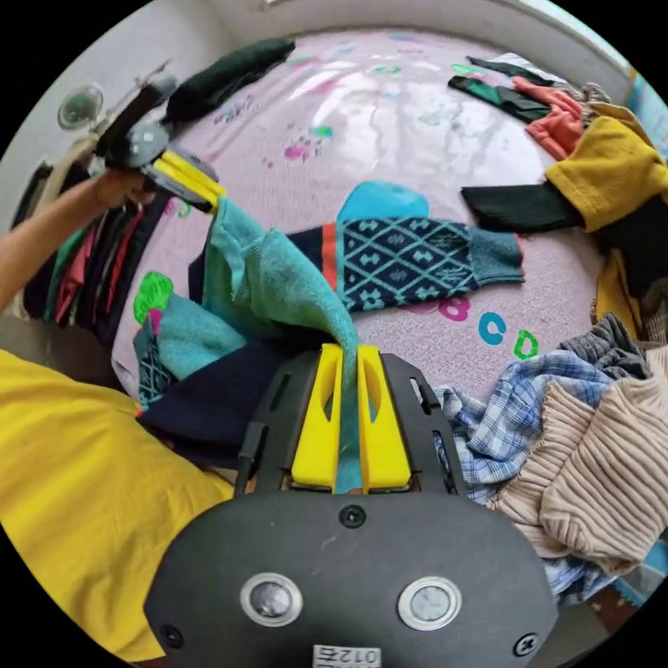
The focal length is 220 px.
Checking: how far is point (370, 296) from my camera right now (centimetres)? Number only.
28
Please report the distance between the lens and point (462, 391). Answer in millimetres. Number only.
240
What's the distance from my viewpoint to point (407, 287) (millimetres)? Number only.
276
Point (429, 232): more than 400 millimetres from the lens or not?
Nope
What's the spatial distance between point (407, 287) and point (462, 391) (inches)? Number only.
6
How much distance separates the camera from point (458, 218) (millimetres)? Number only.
286
